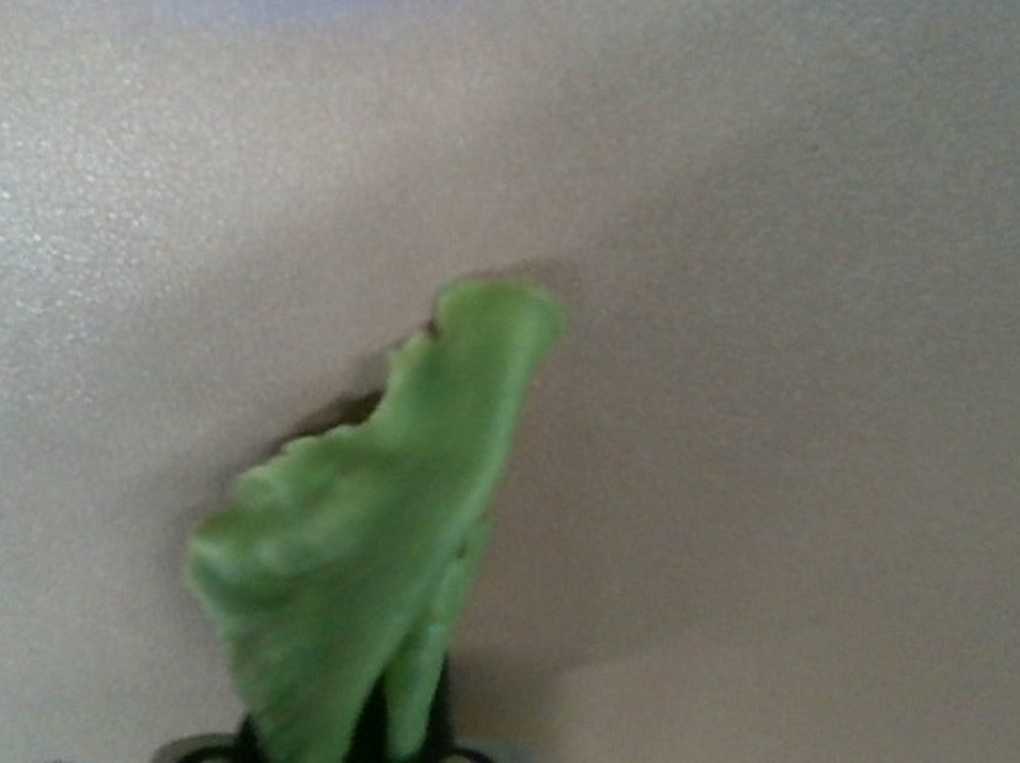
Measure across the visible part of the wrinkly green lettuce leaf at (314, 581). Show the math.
Real size ≈ 4.1 cm
Endpoints: (190, 544), (453, 624)
Apparent size = √((453 - 190)² + (624 - 544)²) = 275 px
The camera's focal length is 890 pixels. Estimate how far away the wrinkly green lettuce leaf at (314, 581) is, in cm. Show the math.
Distance from the camera = focal length × real size / apparent size = 890 × 4.1 / 275 = 13.3 cm
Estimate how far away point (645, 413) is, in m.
0.138
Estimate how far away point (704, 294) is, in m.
0.131
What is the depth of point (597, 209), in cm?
12.6
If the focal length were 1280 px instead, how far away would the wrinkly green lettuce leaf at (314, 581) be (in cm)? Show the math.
Distance from the camera = focal length × real size / apparent size = 1280 × 4.1 / 275 = 19.1 cm
